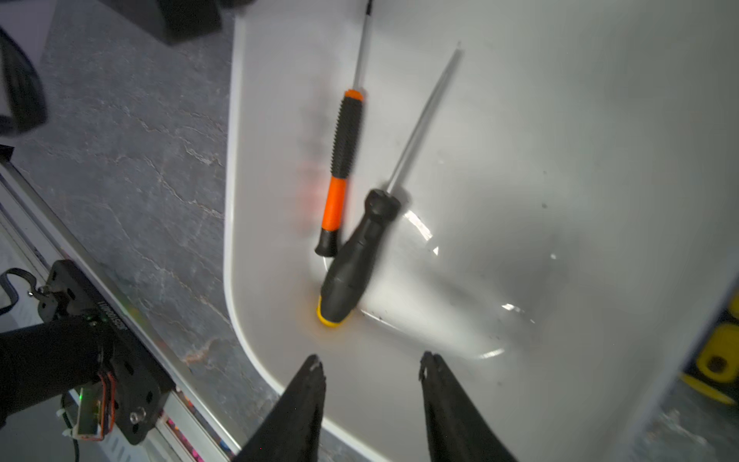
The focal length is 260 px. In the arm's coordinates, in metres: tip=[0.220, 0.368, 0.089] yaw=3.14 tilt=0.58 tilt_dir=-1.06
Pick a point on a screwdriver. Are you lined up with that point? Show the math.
Screwdriver: at (350, 270)
Going straight down, the gripper lands at: (406, 317)
Gap right in the picture ≈ -0.028 m
Gap up in the picture ≈ 0.029 m
Picture right, in the arm's axes = (cos(yaw), sin(yaw)) = (cos(3.14), sin(3.14)) = (-1.000, 0.002)
Picture up, in the arm's axes = (-sin(yaw), cos(yaw)) = (-0.002, -1.000)
Move = gap right * picture right + gap up * picture up = -0.028 * (-1.000, 0.002) + 0.029 * (-0.002, -1.000) = (0.028, -0.029) m
New position = tip + move = (0.220, 0.368) + (0.028, -0.029) = (0.248, 0.339) m
Length of the move = sqrt(0.028^2 + (-0.029)^2) = 0.040 m
Lined up (within 0.02 m)? 0.040 >= 0.02, so no
